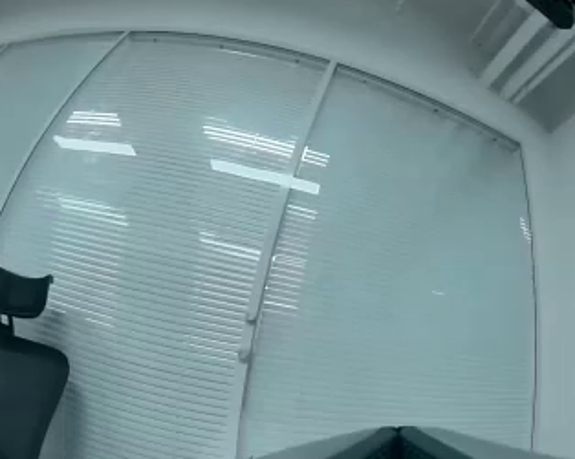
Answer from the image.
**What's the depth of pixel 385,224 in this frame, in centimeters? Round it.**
88 centimeters

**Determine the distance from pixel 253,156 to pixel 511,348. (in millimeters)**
1147 millimeters

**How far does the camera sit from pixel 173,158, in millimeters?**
980 millimeters

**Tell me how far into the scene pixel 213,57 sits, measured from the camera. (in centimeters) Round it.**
118 centimeters

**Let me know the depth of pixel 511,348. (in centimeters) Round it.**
70 centimeters

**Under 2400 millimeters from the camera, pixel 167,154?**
Yes

